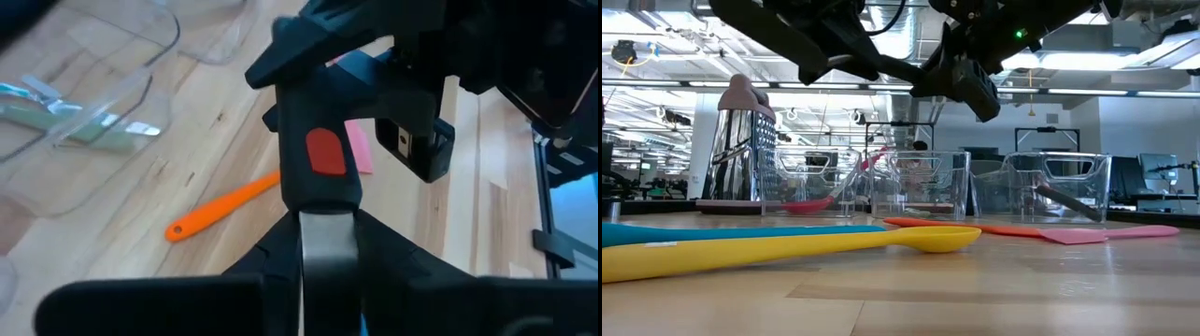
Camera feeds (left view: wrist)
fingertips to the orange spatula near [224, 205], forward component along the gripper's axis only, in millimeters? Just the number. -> 149
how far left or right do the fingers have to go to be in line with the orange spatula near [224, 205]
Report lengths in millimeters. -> 79 left
